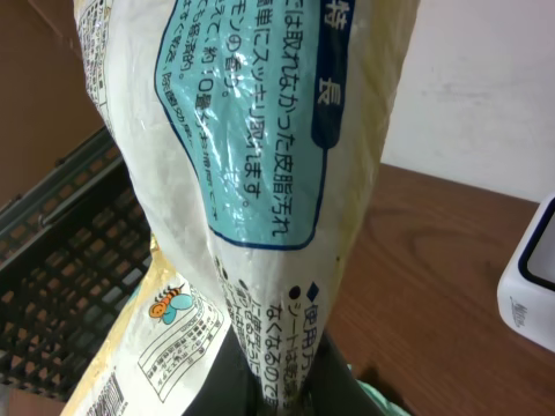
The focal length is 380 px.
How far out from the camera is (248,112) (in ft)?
0.20

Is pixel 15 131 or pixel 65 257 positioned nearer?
pixel 65 257

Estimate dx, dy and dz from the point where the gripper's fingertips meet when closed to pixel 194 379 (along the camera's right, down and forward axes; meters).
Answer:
(-0.024, 0.022, 0.027)

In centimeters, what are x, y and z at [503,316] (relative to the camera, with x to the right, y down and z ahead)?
(20.2, 9.7, 34.1)

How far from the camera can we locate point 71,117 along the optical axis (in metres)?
0.79

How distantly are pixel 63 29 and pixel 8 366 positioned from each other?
63.0 cm

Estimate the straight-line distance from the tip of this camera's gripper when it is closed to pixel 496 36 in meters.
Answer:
0.35

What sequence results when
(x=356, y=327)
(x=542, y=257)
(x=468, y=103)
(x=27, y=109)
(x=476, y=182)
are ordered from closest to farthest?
(x=542, y=257) → (x=468, y=103) → (x=356, y=327) → (x=476, y=182) → (x=27, y=109)

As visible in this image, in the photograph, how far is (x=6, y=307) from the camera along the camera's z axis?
0.43m

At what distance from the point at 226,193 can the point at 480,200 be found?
484 mm

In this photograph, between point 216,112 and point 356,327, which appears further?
point 356,327

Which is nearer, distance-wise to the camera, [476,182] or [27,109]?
[476,182]

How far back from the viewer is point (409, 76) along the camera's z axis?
0.44 metres

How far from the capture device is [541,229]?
0.32 metres

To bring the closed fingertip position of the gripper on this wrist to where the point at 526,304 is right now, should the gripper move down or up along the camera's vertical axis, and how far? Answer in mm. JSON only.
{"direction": "down", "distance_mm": 44}

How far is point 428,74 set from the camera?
41.3 centimetres

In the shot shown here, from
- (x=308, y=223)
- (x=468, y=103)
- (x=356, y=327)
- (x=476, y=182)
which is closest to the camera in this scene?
(x=308, y=223)

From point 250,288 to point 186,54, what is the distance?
0.140 feet

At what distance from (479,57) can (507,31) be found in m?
0.04

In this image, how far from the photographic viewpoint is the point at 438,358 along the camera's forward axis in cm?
36.9

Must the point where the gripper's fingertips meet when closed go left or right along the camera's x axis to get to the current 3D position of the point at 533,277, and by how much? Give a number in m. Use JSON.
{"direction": "right", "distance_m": 0.211}

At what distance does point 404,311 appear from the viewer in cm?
42.3

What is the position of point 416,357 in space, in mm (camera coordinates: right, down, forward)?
(140, 151, 381)

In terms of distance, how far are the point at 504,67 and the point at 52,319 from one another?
0.57 metres

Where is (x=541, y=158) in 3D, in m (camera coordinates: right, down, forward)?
(0.262, -0.049, 0.378)

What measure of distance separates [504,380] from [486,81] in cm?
27.3

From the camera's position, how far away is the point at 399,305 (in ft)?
1.41
